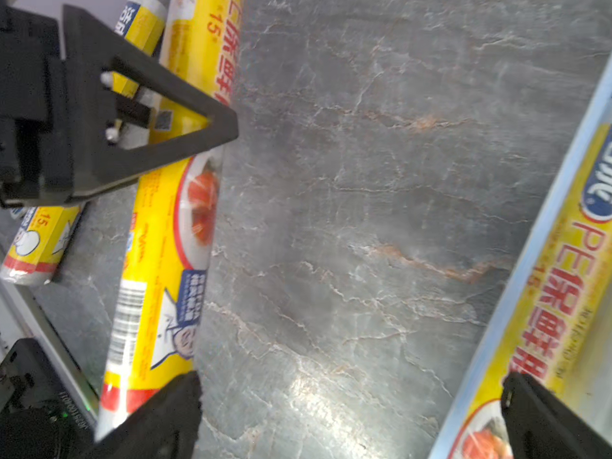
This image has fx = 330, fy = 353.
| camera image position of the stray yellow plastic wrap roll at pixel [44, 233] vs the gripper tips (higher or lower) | higher |
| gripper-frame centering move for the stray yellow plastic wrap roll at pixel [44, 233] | left 11.6 in, then down 2.7 in |
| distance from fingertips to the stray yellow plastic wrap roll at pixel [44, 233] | 14.4 in |
